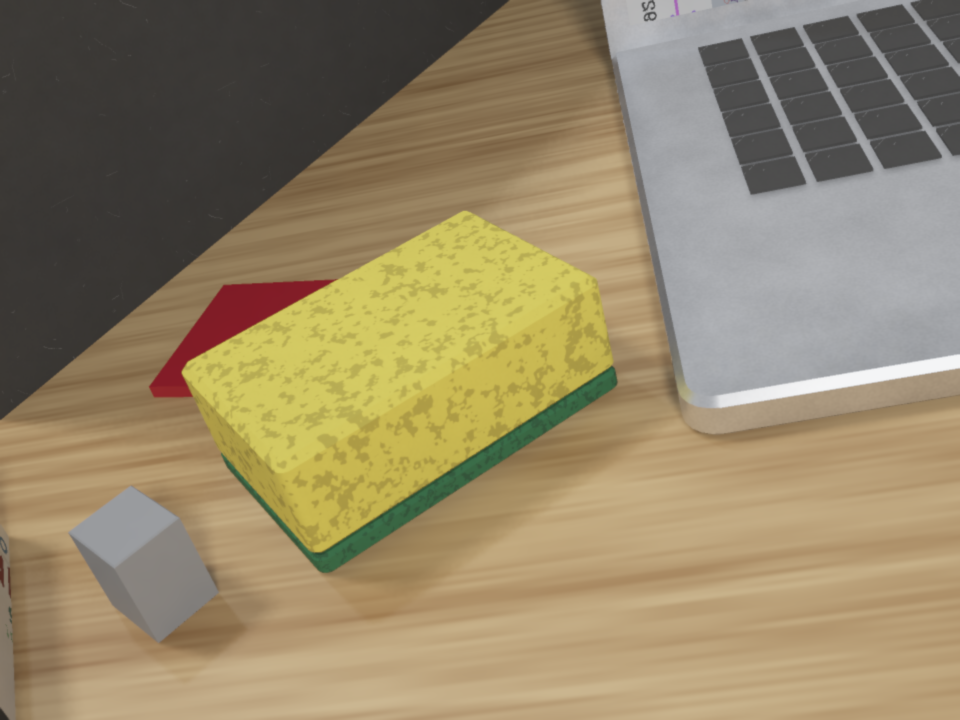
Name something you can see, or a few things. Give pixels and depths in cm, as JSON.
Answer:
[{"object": "block", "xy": [144, 562], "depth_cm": 25.8}]

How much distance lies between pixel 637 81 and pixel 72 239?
20.2 centimetres

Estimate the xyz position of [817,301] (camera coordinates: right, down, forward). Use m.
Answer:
(0.084, -0.015, 0.294)

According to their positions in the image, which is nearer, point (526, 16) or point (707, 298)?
point (707, 298)

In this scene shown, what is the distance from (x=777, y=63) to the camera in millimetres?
404

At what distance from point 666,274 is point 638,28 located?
0.525ft

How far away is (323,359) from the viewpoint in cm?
28.2

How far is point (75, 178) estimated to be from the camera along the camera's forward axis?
36.8 cm

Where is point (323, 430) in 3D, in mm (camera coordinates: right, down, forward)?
(-35, 16, 259)

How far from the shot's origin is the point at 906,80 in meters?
0.37

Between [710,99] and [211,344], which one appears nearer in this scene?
[211,344]

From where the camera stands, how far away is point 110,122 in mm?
376

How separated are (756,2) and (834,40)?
39mm

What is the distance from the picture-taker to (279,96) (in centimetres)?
43.7

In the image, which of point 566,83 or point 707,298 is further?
point 566,83

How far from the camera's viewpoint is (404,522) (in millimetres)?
279

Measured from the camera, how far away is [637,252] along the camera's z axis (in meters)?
0.35

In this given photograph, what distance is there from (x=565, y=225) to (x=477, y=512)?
12.8 cm
